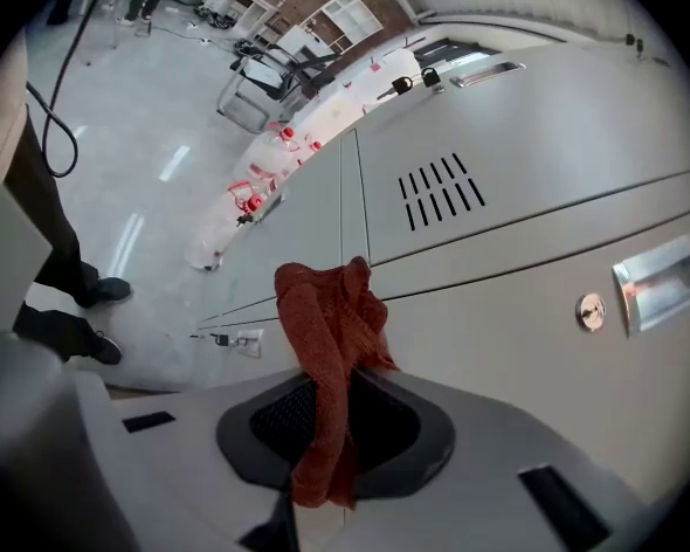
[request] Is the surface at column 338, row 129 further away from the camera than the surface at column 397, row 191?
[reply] yes
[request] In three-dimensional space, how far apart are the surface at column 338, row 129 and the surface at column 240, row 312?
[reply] 55.8 in
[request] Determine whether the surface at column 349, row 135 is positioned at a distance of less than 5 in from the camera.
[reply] no
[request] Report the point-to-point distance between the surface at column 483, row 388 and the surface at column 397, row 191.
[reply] 6.7 in
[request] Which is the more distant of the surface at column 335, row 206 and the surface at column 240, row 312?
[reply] the surface at column 240, row 312
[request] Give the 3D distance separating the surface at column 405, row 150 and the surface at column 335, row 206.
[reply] 4.2 in
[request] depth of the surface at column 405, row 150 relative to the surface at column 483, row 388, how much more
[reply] 3.5 in
